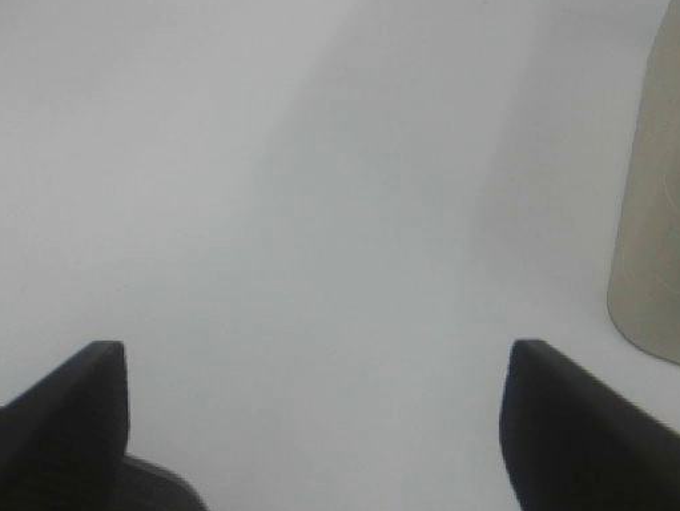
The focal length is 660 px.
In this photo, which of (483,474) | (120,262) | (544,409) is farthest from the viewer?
(120,262)

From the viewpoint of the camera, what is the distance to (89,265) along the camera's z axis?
0.420 metres

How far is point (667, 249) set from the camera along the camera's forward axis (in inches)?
13.49

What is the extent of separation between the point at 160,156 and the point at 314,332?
0.183 metres

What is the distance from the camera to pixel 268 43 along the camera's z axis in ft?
1.836

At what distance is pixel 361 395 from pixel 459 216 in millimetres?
149

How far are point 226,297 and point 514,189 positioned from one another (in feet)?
0.705

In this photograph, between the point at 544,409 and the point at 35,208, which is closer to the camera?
the point at 544,409

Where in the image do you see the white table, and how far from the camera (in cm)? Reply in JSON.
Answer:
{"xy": [289, 119], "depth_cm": 50.7}

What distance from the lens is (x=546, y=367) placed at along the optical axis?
0.107 meters

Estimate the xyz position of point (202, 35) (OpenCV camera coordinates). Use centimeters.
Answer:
(-11.8, -19.0, 56.2)

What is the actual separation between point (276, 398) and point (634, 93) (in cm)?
38.1

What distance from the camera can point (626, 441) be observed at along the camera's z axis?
0.087 meters

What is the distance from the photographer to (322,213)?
1.488ft

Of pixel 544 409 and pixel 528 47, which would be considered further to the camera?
pixel 528 47

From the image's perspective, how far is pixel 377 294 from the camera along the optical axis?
1.366 feet

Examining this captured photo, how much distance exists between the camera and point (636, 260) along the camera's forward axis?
1.227ft

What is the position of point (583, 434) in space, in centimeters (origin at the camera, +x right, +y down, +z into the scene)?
(3.3, 2.4, 9.4)
